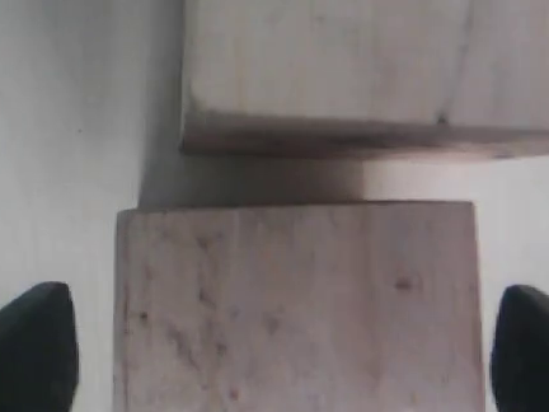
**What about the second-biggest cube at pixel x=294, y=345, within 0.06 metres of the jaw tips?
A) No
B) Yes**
B) Yes

